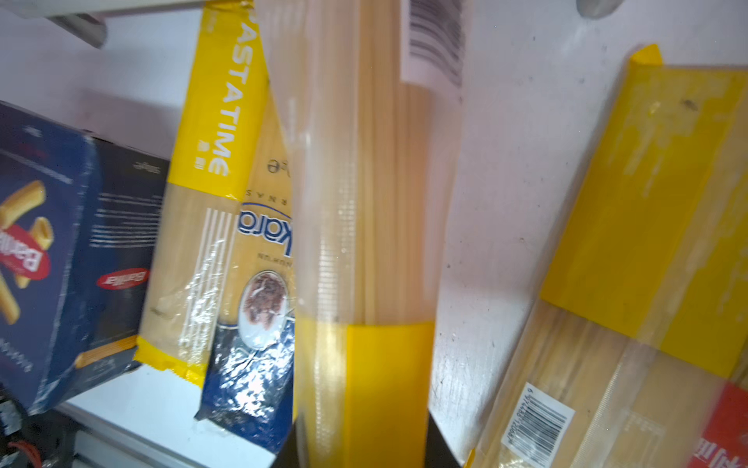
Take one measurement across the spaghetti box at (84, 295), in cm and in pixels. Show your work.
Physical span ≈ 19.3 cm
Opposite edges: (84, 131), (84, 390)
Span in the image = 390 - 131 = 259 px
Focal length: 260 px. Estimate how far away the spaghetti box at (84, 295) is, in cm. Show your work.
Depth = focal length * physical span / span in the image = 260 * 19.3 / 259 = 19.4 cm
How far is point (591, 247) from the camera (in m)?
0.151
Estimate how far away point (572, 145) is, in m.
0.172
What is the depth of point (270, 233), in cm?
20.0
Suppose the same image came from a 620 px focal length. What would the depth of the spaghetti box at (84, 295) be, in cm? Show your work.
Depth = focal length * physical span / span in the image = 620 * 19.3 / 259 = 46.2 cm
